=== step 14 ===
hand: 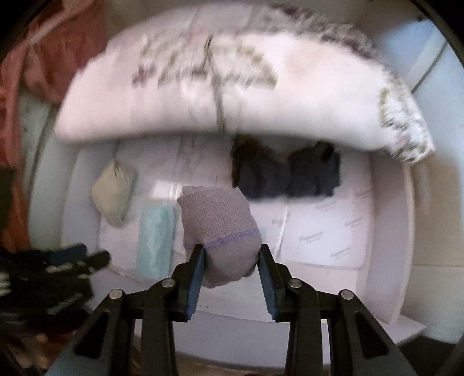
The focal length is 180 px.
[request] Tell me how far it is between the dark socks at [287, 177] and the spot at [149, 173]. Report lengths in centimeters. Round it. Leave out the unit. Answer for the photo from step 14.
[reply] 20
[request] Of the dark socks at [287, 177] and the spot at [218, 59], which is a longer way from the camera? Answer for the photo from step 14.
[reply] dark socks at [287, 177]
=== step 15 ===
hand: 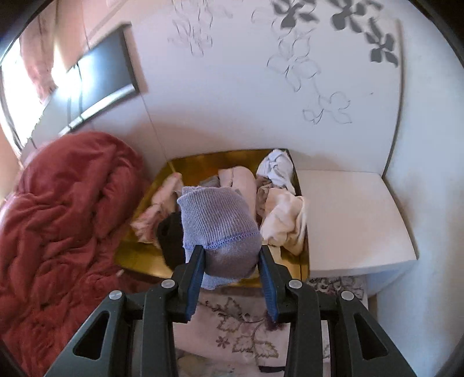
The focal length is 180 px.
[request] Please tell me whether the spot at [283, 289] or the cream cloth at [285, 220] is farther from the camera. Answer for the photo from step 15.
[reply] cream cloth at [285, 220]
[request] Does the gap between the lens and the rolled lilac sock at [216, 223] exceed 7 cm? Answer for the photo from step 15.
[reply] Yes.
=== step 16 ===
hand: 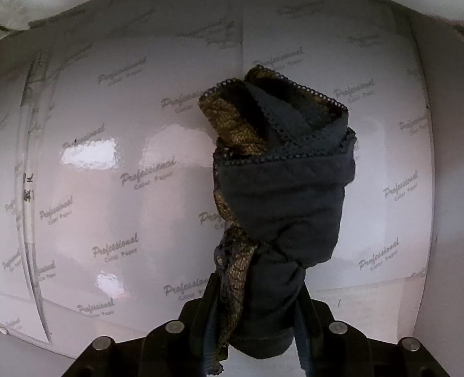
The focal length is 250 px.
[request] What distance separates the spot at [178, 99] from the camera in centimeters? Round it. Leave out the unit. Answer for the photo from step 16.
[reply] 14
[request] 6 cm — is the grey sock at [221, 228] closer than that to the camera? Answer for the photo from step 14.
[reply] No.
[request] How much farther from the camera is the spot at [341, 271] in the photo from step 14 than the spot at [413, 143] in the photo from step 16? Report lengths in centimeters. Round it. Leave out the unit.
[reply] 5
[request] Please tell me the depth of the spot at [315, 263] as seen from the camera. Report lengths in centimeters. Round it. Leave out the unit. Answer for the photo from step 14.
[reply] 21
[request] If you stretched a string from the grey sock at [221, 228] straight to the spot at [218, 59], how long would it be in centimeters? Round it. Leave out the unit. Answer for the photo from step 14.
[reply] 14
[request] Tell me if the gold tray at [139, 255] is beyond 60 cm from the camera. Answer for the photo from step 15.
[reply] No.
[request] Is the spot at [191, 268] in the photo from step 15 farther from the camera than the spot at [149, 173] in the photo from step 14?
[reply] No.
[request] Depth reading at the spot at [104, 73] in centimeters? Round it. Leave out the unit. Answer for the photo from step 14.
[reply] 13
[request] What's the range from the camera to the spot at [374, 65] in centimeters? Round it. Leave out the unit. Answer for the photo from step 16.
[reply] 14
